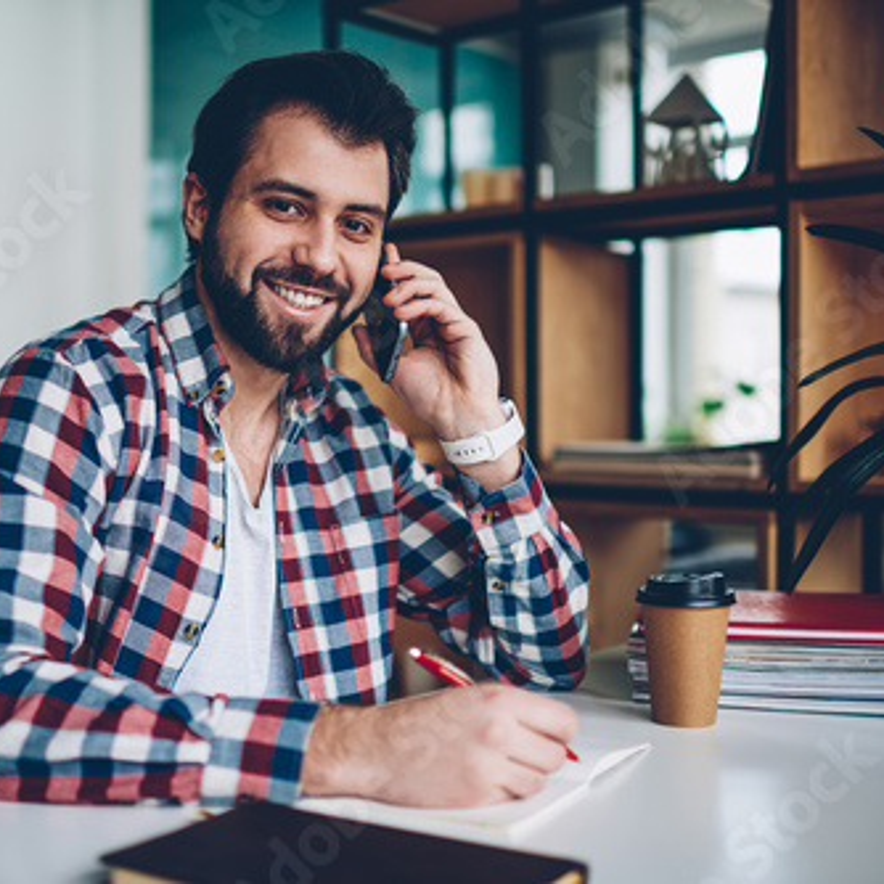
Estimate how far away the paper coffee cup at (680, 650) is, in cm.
114.5
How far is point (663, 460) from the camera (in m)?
1.91
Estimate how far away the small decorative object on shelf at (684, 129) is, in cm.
199.1
